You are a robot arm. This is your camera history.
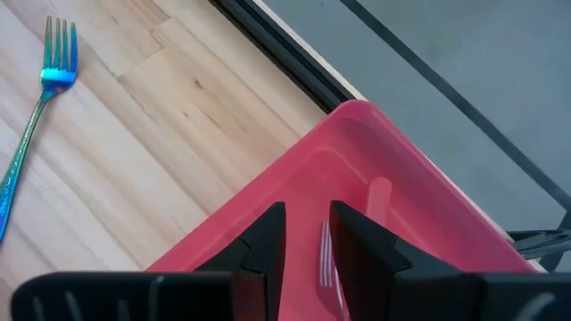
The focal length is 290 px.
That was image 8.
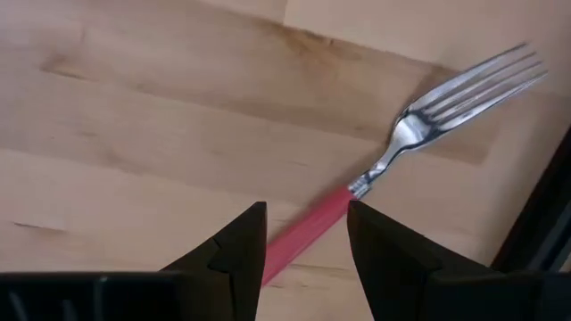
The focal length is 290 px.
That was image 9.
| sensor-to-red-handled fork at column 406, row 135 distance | 150 mm. |
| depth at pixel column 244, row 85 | 142 mm. |
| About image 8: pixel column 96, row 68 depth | 232 mm. |
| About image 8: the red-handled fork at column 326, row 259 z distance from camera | 221 mm. |
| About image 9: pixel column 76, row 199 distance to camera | 163 mm. |
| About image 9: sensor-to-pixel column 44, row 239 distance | 173 mm. |
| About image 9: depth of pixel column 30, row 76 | 140 mm. |
